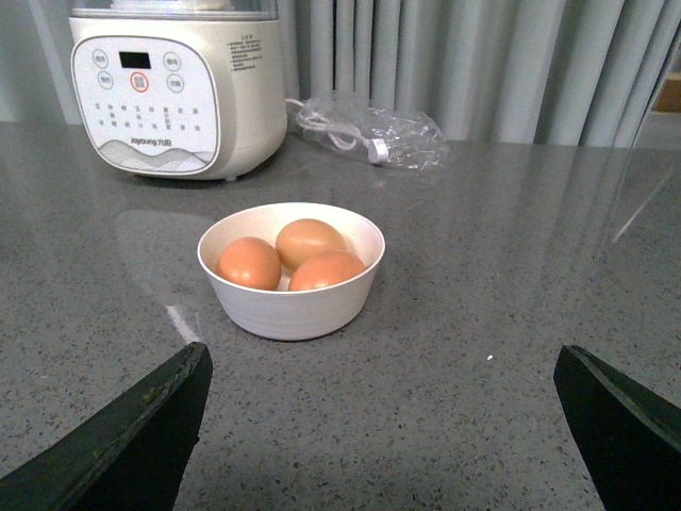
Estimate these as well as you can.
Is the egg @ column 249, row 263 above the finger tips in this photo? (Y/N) Y
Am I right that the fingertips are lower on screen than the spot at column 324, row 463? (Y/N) N
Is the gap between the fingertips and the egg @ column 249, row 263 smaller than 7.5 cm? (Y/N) N
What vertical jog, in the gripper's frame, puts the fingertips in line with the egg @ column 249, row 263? down: 6.2 cm
